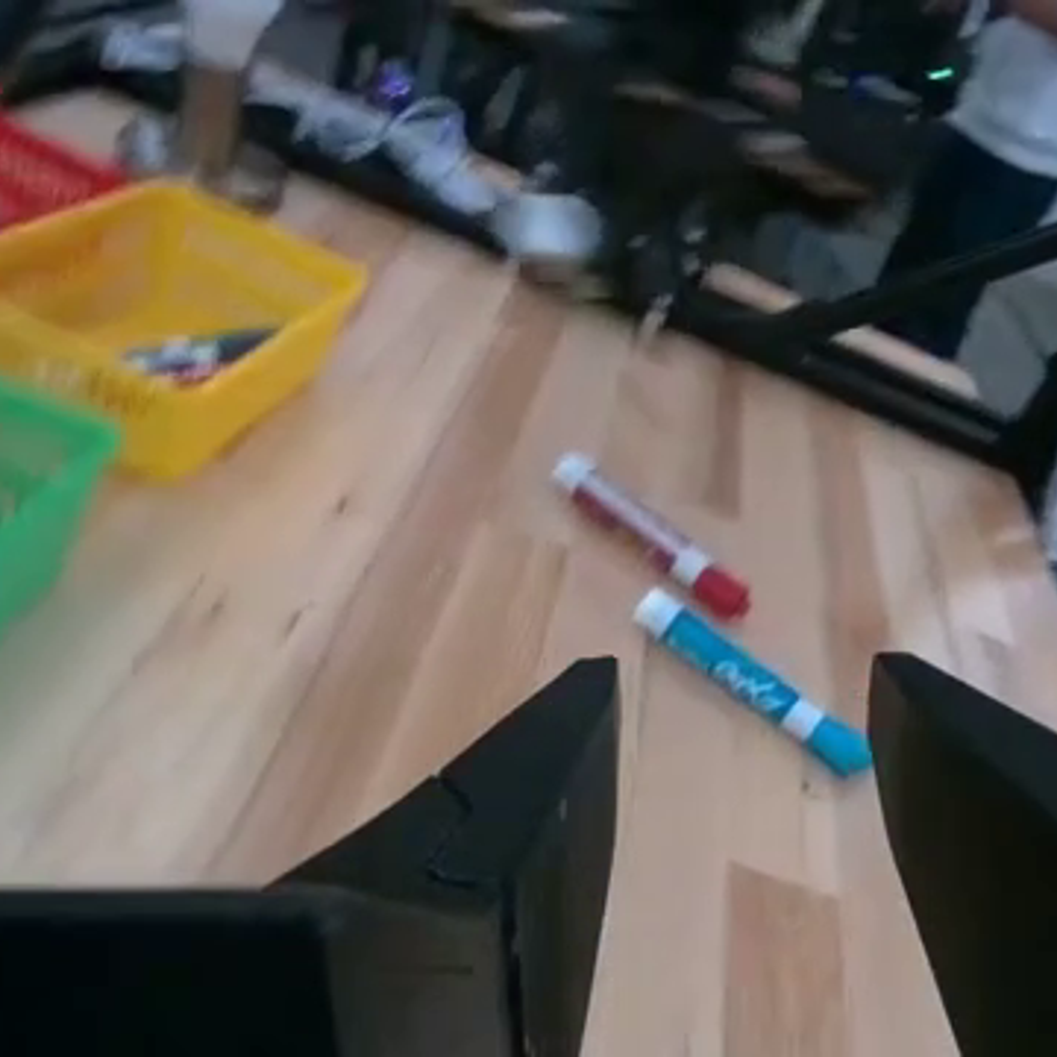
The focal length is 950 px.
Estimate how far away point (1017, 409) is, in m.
0.763
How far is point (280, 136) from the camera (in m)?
0.661
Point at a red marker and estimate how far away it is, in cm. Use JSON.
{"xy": [723, 591], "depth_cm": 46.3}
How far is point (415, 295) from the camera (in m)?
0.599
